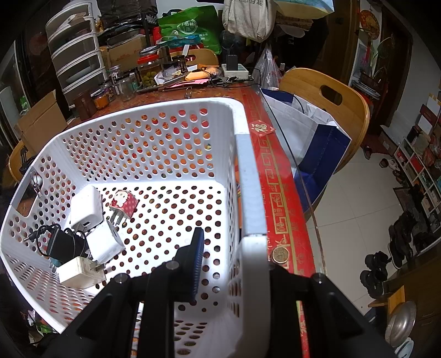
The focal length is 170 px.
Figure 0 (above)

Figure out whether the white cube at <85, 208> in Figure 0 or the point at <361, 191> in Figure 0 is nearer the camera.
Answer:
the white cube at <85, 208> in Figure 0
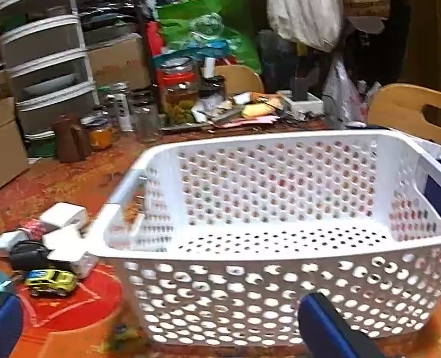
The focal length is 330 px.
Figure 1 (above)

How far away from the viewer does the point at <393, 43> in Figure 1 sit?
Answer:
106 cm
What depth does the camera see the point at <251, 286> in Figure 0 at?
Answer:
6 cm
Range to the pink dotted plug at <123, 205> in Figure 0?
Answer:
20 cm
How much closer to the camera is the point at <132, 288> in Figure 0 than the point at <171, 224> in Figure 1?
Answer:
33 cm
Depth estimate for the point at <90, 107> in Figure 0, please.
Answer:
48 cm
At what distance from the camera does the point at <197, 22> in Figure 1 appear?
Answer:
124 cm
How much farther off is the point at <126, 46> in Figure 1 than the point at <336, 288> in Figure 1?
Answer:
97 cm
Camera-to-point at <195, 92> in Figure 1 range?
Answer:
85 cm
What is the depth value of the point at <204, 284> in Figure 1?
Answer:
21 cm
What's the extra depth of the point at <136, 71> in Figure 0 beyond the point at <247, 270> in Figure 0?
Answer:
46 cm
